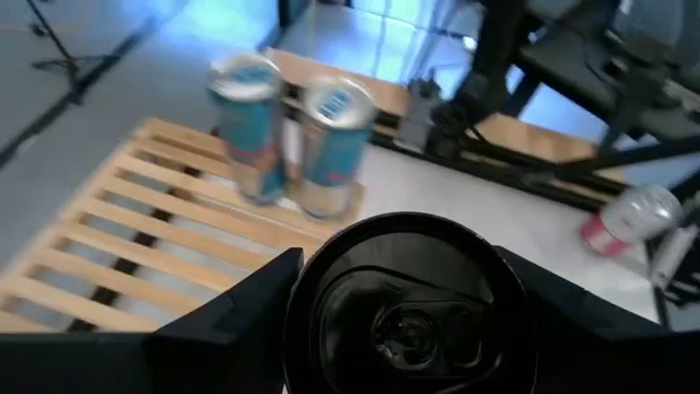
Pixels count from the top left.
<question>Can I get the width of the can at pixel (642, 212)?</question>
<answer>6.5 centimeters.</answer>
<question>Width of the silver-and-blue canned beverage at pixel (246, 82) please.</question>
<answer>4.6 centimeters.</answer>
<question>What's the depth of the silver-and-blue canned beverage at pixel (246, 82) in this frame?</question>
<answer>24.5 centimeters.</answer>
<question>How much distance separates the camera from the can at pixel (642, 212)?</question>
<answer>47.3 centimeters.</answer>
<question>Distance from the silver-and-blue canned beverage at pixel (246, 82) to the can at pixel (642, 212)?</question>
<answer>52.7 centimeters.</answer>
